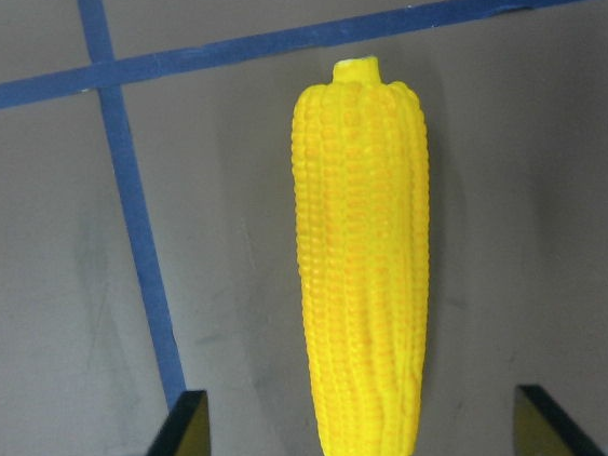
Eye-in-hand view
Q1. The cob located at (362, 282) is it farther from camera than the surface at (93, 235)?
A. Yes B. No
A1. B. No

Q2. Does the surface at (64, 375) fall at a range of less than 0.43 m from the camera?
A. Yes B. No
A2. A. Yes

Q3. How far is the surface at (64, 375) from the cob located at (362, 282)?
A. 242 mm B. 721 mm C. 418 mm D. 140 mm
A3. D. 140 mm

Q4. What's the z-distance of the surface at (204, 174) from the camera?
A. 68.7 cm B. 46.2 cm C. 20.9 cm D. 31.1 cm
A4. C. 20.9 cm

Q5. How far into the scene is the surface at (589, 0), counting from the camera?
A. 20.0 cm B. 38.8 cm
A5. A. 20.0 cm

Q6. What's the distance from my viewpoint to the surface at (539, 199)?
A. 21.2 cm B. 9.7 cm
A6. A. 21.2 cm

